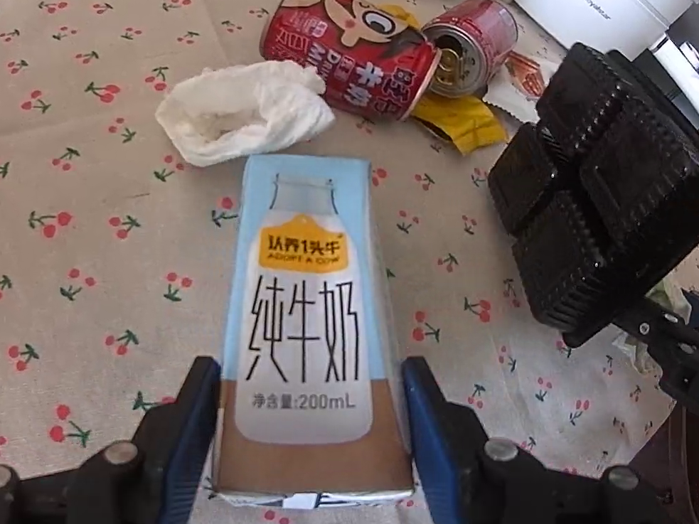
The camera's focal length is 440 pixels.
Q1. If the white tissue gets picked up only if it is not farther from the camera than the yellow wrapper, does the white tissue get picked up?
A1. yes

Q2. Which way should I push the white tissue to get it closer to the yellow wrapper: left or right, from the camera's view?
A2. right

Q3. After rotating the image 360 degrees, does the yellow wrapper appear to the left of the white tissue?
A3. no

Q4. Towing the white tissue and the yellow wrapper away from the lens together, is the white tissue the trailing one?
A4. yes

